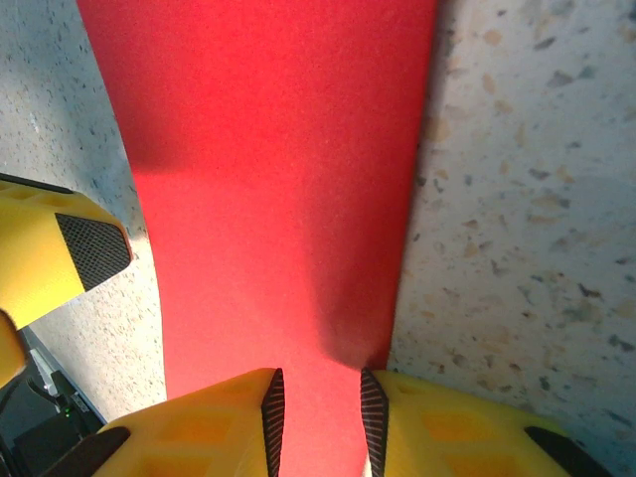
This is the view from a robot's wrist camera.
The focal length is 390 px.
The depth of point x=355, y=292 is 85 mm.
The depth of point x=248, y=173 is 95 mm.
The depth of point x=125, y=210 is 160 mm.
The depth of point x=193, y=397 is 73 mm.
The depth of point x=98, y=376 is 332 mm.
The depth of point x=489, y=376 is 70 mm.
